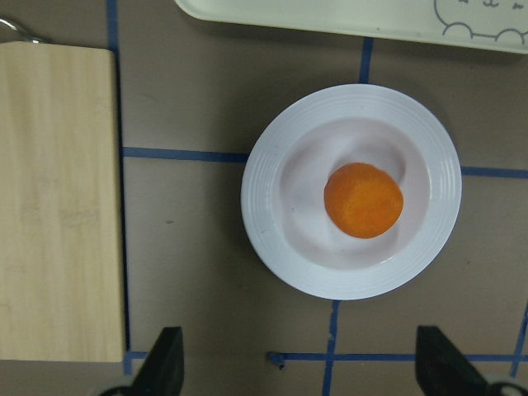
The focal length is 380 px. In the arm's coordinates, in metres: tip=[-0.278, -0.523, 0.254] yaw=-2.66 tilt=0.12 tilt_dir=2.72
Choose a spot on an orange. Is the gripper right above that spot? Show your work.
Orange: pixel (364, 198)
Spot straight below the gripper: (263, 211)
Gap right in the picture ≈ 0.088 m
Gap up in the picture ≈ 0.018 m
Picture right, in the arm's axes = (cos(yaw), sin(yaw)) = (cos(-2.66), sin(-2.66)) = (-0.886, -0.463)
Picture up, in the arm's axes = (-sin(yaw), cos(yaw)) = (0.463, -0.886)
Move = gap right × picture right + gap up × picture up = 0.088 × (-0.886, -0.463) + 0.018 × (0.463, -0.886) = (-0.070, -0.057) m
Target = tip + move = (-0.278, -0.523) + (-0.070, -0.057) = (-0.348, -0.580) m
Length of the move = √((-0.070)² + (-0.057)²) = 0.090 m
Lined up (within 0.02 m)? 0.090 ≥ 0.02, so no
